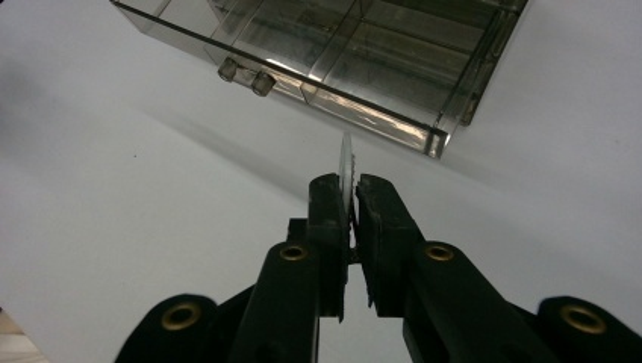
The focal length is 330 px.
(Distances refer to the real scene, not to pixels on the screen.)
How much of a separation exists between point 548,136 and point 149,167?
310 mm

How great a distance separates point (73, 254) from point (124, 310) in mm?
72

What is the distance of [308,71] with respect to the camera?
0.911 ft

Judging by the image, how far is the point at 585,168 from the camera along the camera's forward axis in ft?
0.698

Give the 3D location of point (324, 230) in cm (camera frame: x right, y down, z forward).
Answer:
(0.1, 1.2, 7.7)

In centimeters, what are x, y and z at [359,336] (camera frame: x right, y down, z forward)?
(2.5, 9.9, 20.8)

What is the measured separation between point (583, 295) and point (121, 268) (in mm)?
316

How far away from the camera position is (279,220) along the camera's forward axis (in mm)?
244

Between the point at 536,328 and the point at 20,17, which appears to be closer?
the point at 536,328

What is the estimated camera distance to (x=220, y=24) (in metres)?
0.317

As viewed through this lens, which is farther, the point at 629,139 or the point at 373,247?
the point at 629,139

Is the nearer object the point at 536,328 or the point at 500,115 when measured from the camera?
the point at 536,328

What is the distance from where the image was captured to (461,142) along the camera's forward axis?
0.771ft

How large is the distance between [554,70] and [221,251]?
0.279 m

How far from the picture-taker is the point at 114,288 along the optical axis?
252 mm

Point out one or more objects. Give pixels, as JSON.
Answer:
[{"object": "thin pale disc", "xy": [347, 167]}]

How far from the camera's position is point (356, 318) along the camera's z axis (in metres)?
0.212

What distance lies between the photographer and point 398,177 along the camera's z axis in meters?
0.235
